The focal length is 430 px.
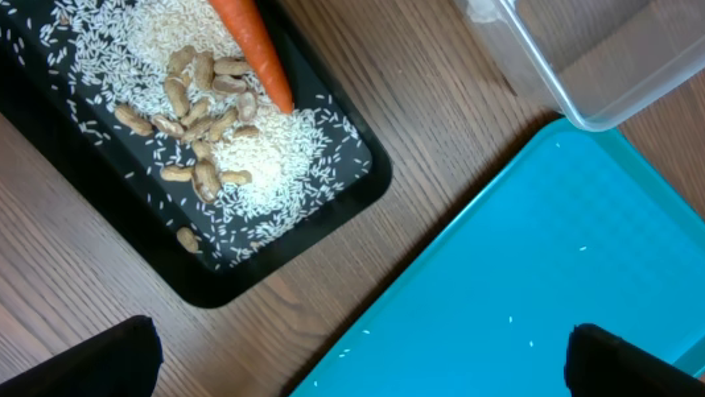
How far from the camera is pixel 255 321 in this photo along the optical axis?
0.381 metres

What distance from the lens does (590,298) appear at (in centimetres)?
39.4

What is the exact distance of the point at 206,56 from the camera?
30.8 cm

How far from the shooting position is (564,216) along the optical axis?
36.7 centimetres

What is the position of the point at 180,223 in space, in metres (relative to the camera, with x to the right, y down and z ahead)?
(-0.138, 0.020, 0.347)

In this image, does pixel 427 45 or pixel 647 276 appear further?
pixel 647 276

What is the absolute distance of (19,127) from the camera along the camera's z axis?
0.287 m

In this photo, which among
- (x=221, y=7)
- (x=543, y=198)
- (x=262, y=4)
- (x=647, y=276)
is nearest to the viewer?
(x=221, y=7)

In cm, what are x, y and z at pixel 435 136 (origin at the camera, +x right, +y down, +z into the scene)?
(6.6, -5.0, 34.2)

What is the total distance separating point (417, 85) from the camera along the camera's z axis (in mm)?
329

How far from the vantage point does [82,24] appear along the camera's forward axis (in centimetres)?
29.9

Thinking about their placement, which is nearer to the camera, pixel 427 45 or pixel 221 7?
pixel 221 7

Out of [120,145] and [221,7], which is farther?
[120,145]

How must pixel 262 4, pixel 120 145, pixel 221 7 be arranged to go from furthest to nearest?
pixel 120 145, pixel 262 4, pixel 221 7

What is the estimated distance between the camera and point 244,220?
1.148 feet

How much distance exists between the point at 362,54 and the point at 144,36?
15.6cm

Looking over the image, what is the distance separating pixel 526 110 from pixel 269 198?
0.218m

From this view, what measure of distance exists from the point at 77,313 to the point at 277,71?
10.48 inches

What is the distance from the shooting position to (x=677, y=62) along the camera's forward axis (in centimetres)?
23.8

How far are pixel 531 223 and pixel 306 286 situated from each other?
0.662 ft

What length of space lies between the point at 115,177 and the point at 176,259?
0.254ft

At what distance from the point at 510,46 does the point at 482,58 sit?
50 mm

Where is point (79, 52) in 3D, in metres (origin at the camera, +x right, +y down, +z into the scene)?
(-0.193, -0.104, 0.305)
